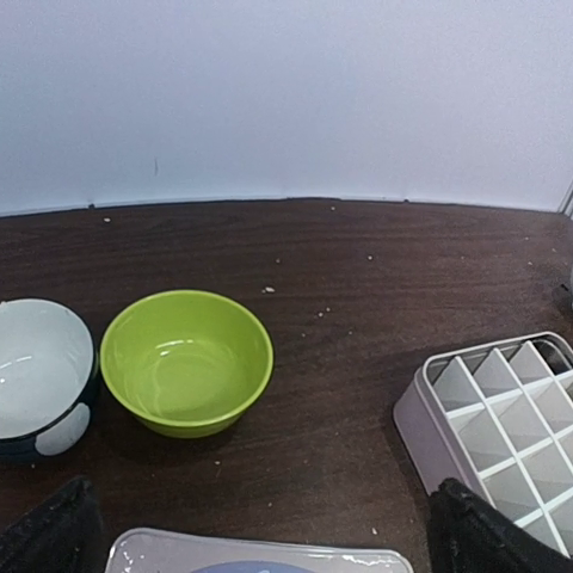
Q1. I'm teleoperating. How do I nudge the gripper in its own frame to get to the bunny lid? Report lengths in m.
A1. 0.008 m to the left / 0.132 m down / 0.058 m forward

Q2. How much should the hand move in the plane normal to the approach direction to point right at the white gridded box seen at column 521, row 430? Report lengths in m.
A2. 0.195 m to the right / 0.109 m down

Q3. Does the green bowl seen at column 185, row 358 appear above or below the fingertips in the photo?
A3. above

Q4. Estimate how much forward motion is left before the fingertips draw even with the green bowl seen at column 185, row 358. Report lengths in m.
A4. roughly 0.190 m

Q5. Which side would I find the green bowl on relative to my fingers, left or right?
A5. left

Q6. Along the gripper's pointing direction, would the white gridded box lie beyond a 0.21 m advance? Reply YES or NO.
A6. NO

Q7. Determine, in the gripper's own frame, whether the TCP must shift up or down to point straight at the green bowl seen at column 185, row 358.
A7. down

